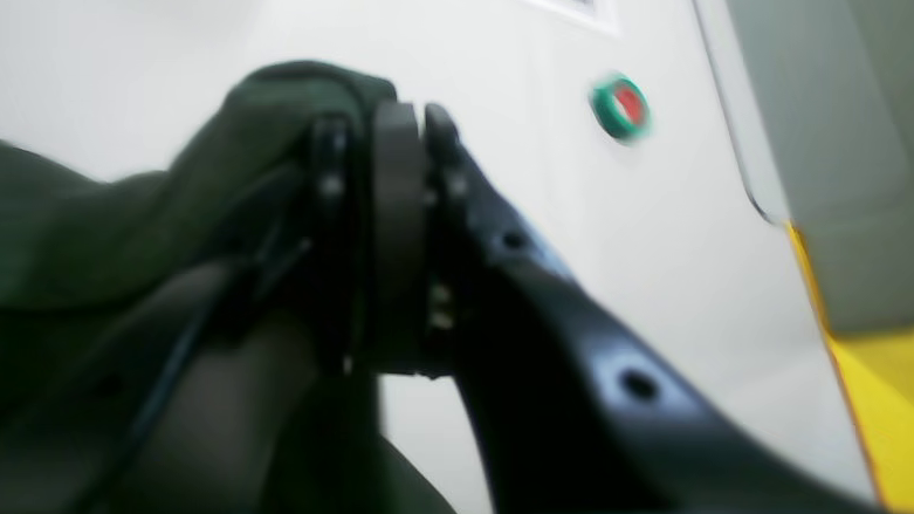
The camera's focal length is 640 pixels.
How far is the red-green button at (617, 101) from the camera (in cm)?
51.0
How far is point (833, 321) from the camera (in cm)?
57.8
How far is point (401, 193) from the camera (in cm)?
10.1
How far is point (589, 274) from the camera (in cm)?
44.2
